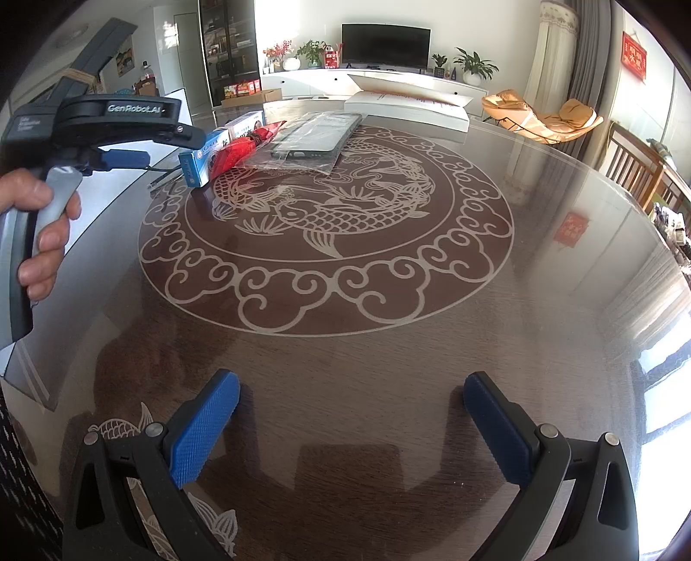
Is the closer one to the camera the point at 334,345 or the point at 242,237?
the point at 334,345

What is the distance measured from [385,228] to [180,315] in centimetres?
14.7

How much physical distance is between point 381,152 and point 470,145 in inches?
5.92

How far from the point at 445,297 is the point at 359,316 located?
0.051 m

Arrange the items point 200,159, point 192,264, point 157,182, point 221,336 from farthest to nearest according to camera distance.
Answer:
point 157,182 > point 200,159 > point 192,264 > point 221,336

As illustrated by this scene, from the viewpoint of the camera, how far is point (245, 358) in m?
0.122

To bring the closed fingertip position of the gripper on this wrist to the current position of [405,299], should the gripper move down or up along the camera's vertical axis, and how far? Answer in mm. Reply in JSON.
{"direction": "up", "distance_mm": 35}

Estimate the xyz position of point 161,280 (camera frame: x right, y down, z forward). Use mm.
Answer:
(-132, -11, 152)

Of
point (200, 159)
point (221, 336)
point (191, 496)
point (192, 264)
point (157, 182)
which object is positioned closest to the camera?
point (191, 496)

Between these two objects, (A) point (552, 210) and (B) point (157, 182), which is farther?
(B) point (157, 182)

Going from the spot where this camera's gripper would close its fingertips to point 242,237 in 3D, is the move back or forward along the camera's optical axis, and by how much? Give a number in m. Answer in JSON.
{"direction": "forward", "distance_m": 0.045}

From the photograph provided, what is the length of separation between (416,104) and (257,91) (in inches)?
116.78

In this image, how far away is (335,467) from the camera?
3.68 inches

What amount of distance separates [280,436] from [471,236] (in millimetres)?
176

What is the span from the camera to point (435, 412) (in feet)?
0.351

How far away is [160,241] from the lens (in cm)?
17.7

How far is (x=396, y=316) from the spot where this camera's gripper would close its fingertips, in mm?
36

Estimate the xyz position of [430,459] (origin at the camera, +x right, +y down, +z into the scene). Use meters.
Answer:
(0.034, 0.070, 0.094)

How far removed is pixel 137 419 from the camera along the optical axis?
0.096m

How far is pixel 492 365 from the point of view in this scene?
11.9 cm

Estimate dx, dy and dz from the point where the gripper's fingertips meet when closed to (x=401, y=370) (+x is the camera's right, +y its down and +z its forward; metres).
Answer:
(0.023, -0.002, -0.009)

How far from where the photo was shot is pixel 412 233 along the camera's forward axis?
0.582ft

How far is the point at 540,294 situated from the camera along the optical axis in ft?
0.480

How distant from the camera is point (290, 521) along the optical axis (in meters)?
0.078

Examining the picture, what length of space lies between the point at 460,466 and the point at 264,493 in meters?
0.084

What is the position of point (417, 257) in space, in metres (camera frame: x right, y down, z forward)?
(0.043, -0.024, 0.163)

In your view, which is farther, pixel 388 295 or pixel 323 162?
pixel 323 162
